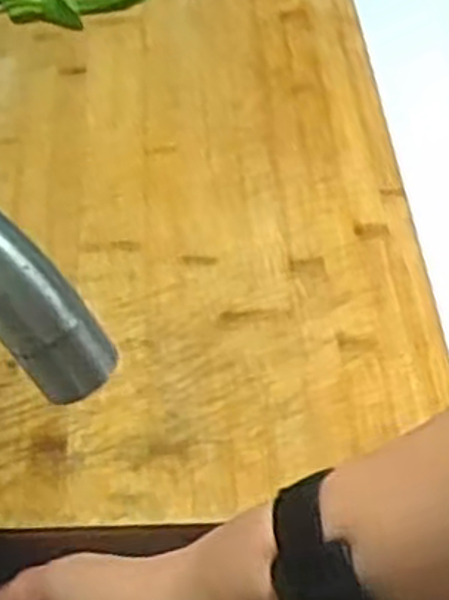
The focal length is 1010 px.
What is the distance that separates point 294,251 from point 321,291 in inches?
1.62

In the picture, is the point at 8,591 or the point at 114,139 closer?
the point at 8,591

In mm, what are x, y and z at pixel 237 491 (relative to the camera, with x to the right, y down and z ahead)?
(7, 99, 522)

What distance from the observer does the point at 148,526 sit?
50.5 cm

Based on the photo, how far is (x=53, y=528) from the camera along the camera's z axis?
19.74 inches

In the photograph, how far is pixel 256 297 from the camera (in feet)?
2.052

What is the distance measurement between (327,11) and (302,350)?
38.2cm

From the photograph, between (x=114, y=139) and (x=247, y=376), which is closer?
(x=247, y=376)

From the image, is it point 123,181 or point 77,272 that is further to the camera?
point 123,181

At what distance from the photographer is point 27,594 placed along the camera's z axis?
467 mm

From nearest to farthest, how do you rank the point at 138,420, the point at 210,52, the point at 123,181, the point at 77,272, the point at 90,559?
the point at 90,559 → the point at 138,420 → the point at 77,272 → the point at 123,181 → the point at 210,52

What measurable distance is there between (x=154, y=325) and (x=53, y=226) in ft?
0.357

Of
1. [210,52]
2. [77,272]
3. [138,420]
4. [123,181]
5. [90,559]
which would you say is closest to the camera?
[90,559]

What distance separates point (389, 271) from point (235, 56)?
26.7 centimetres

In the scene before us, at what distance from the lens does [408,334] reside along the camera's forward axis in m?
0.595

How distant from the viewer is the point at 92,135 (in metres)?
0.749

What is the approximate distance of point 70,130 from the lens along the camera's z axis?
0.755 meters

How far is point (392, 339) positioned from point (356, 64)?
0.288m

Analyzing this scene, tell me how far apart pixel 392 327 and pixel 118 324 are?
0.523ft

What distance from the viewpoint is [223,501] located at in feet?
1.700

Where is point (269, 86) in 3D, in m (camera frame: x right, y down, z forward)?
(0.032, -0.157, 0.782)

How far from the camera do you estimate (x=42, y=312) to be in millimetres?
245

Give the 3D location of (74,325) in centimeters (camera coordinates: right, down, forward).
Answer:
(-3.7, 0.6, 25.2)
